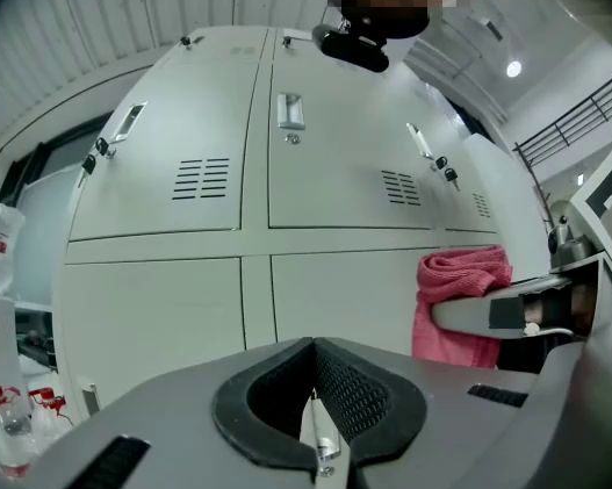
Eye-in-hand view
The depth of the spot at pixel (404,340) exceeds that of the cloth at (462,270) by nine centimetres.
The depth of the spot at pixel (167,186) exceeds that of the spot at pixel (470,275) by nine centimetres.
The depth of the spot at pixel (239,132) exceeds that of the spot at pixel (271,322) by six centimetres.
The segment joining the lockers at (282,187) and the cloth at (462,270) has a length of twenty centimetres.
Taking depth into account, the spot at pixel (239,132) and the spot at pixel (271,322) are twenty-five centimetres apart.
